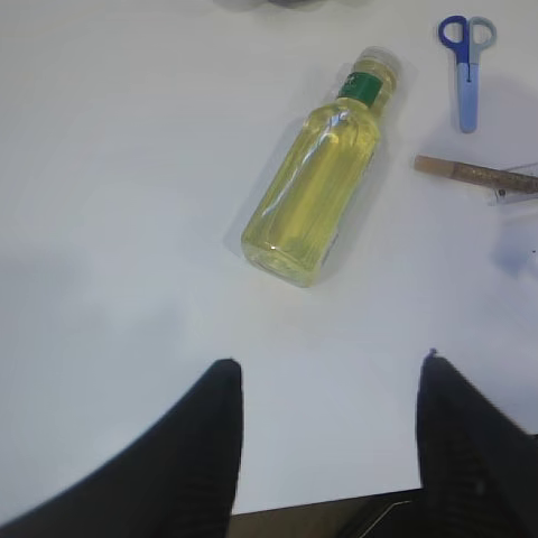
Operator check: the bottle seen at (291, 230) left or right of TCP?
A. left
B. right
A
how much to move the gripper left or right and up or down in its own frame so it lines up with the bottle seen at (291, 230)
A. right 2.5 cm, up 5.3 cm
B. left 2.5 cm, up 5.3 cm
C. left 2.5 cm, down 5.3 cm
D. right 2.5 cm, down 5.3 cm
C
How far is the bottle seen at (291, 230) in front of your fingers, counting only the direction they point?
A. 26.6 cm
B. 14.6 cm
A
